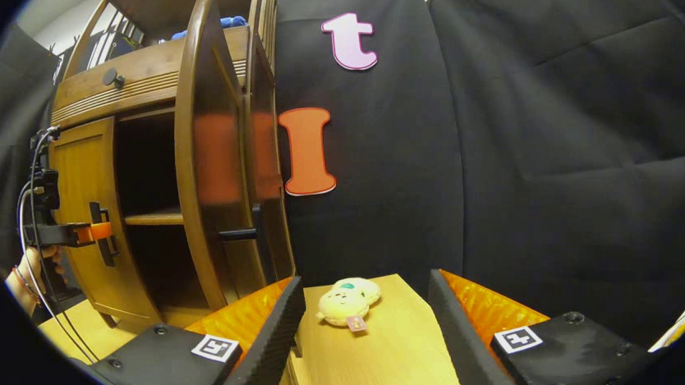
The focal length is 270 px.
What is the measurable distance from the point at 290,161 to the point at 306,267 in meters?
0.38

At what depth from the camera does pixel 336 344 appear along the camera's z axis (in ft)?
1.48

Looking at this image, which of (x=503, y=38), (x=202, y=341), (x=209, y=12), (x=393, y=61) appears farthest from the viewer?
(x=393, y=61)

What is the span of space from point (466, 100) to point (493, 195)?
38.2 cm

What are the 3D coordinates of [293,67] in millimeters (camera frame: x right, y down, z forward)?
(-161, -443, 738)

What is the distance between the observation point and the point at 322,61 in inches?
29.58

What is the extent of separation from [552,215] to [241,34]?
84.6 cm

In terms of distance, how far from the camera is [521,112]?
600 mm

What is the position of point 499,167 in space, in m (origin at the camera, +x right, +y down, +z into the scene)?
(0.487, -0.076, 0.711)

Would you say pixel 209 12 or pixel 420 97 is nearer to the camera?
pixel 209 12

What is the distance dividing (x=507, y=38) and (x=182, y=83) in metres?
0.87

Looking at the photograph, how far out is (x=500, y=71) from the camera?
630 millimetres

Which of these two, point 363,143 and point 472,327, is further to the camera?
point 363,143

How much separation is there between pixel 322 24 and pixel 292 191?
662mm

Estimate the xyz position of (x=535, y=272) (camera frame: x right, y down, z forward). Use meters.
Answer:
(0.556, 0.286, 0.591)

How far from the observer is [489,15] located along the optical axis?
58.4cm

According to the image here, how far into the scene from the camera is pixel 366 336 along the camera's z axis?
47.0 centimetres

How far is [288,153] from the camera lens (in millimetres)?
750

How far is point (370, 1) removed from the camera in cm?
76.5

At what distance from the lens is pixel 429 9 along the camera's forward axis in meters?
0.82

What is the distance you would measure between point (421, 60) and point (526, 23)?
0.42 meters

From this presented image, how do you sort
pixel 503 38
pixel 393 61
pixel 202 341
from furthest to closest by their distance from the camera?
pixel 393 61, pixel 503 38, pixel 202 341

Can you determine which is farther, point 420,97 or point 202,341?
point 420,97
